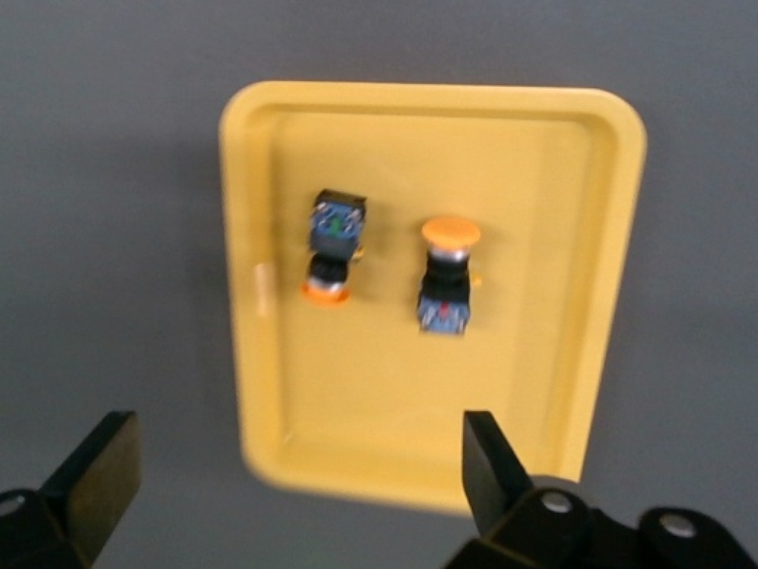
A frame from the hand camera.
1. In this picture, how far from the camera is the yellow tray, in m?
0.468
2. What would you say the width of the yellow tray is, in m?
0.267
